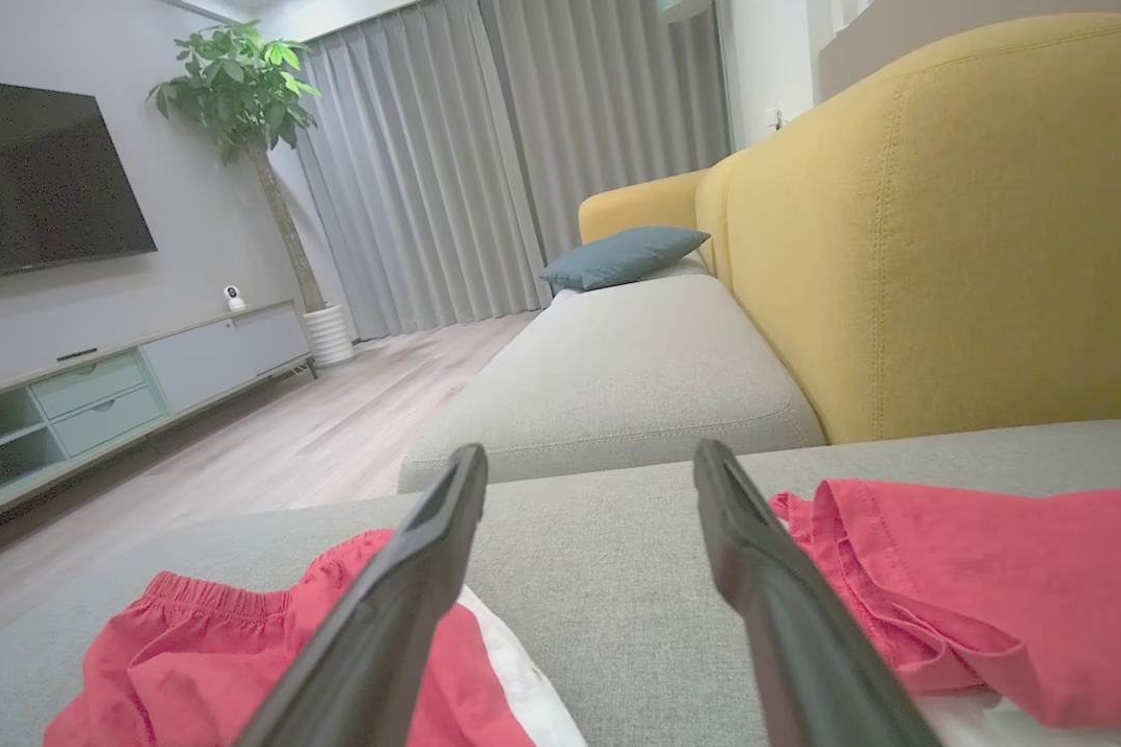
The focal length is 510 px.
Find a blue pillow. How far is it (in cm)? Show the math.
Position in the image: (622, 257)
Opposite edges: (552, 283), (697, 231)
Span in pixels = √((697 − 552)² + (283 − 231)²) = 154 px
Physical span ≈ 52.2 cm
Distance = focal length × physical span / span in pixels = 510 × 52.2 / 154 = 172.9 cm
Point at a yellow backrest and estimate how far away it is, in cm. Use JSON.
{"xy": [971, 212], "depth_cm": 42.6}
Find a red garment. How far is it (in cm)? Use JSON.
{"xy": [1064, 599], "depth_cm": 18.8}
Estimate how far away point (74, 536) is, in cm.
157.0
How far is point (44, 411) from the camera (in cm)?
174.9
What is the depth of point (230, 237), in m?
3.05
